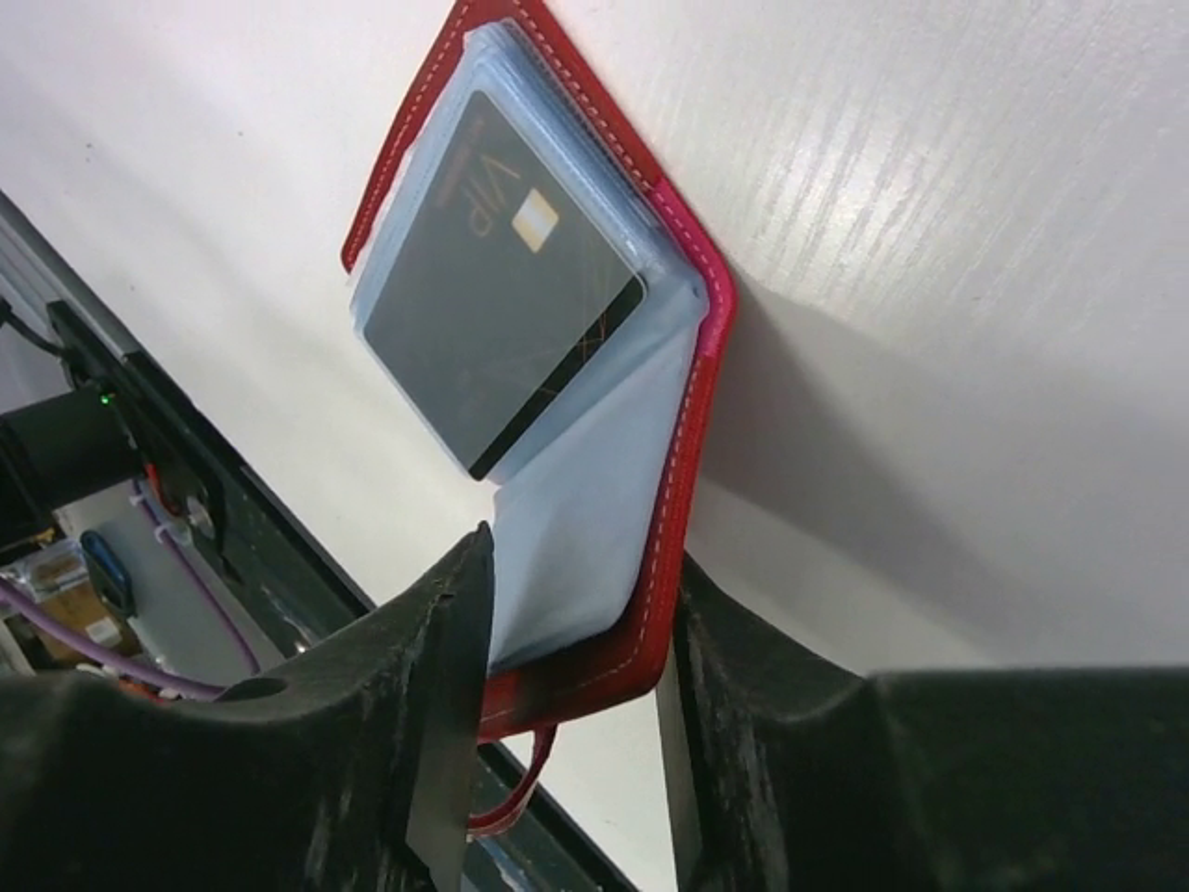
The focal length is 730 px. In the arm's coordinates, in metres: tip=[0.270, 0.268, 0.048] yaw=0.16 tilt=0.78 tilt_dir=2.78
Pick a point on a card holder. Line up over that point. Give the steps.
Card holder: at (604, 419)
Where the gripper would land: (569, 546)
Error right in the picture ≈ -0.007 m (as if seen from straight overhead; perspective puts the point's pixel right of the landing spot)
Error up in the picture ≈ 0.020 m
Picture right, in the arm's axes = (cos(yaw), sin(yaw)) = (cos(0.16), sin(0.16)) = (0.987, 0.159)
Picture up, in the arm's axes = (-sin(yaw), cos(yaw)) = (-0.159, 0.987)
Move = error right * picture right + error up * picture up = -0.007 * (0.987, 0.159) + 0.020 * (-0.159, 0.987) = (-0.010, 0.019) m
Goal = tip + move = (0.270, 0.268) + (-0.010, 0.019) = (0.260, 0.287) m
Length of the move = sqrt((-0.010)^2 + 0.019^2) = 0.021 m
Lined up to begin with (within 0.02 m)? 0.021 >= 0.02, so no
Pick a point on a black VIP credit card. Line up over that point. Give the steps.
Black VIP credit card: at (506, 288)
Where the gripper would land: (569, 546)
Error right in the picture ≈ -0.035 m
Error up in the picture ≈ 0.042 m
Picture right, in the arm's axes = (cos(yaw), sin(yaw)) = (cos(0.16), sin(0.16)) = (0.987, 0.159)
Picture up, in the arm's axes = (-sin(yaw), cos(yaw)) = (-0.159, 0.987)
Move = error right * picture right + error up * picture up = -0.035 * (0.987, 0.159) + 0.042 * (-0.159, 0.987) = (-0.041, 0.036) m
Goal = tip + move = (0.270, 0.268) + (-0.041, 0.036) = (0.229, 0.304) m
Length of the move = sqrt((-0.041)^2 + 0.036^2) = 0.055 m
Lined up to begin with (within 0.02 m)? 0.055 >= 0.02, so no
